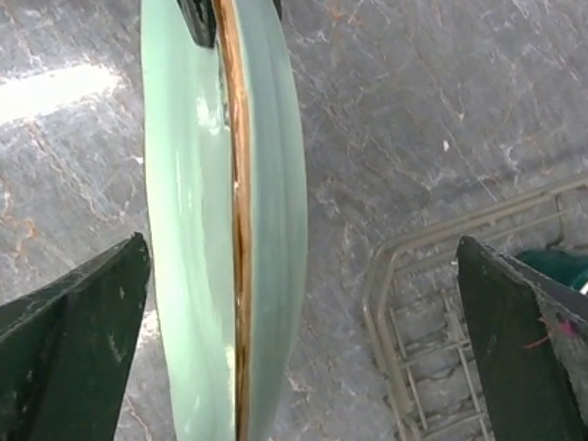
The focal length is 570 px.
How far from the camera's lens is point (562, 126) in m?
0.46

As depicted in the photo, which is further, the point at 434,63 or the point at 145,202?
the point at 434,63

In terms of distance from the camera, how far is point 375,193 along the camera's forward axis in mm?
439

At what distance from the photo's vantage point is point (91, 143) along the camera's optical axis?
40.6cm

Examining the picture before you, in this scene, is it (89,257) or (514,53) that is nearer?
(89,257)

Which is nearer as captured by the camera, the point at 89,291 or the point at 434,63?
the point at 89,291

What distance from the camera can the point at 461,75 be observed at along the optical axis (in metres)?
0.45

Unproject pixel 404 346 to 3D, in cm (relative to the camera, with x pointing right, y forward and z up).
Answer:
(8.5, 44.2, -9.6)

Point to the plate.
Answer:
[226,232]

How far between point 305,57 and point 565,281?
0.795 ft

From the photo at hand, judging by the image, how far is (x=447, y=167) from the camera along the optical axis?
44.7 centimetres

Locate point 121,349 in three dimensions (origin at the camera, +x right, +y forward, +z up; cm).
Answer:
(-3.9, 13.2, -2.9)

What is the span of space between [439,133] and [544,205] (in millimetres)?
107

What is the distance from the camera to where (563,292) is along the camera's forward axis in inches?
4.14

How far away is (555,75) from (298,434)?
352 millimetres

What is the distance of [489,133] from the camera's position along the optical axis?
451 mm

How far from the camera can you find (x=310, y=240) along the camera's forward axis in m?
0.43

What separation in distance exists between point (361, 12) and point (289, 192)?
36.1 centimetres
